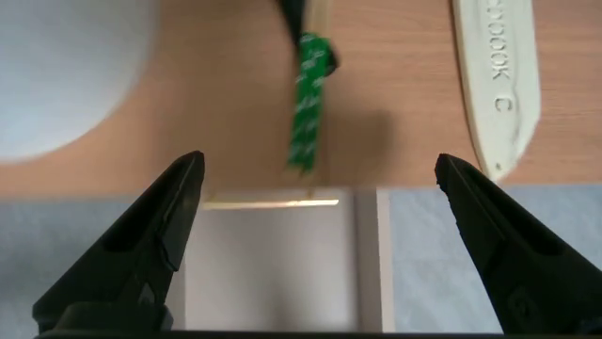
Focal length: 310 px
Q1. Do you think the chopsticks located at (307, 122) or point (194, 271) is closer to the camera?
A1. chopsticks located at (307, 122)

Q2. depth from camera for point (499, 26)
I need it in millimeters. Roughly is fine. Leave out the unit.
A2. 201

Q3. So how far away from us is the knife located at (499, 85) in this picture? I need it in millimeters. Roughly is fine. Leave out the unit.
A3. 196

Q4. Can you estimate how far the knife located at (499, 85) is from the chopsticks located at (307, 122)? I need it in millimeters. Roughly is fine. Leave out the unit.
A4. 127

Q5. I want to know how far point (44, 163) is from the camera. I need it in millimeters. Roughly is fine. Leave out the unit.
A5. 176

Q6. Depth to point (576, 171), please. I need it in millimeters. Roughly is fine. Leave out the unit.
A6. 197

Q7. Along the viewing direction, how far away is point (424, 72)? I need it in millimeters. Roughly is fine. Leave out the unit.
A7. 196

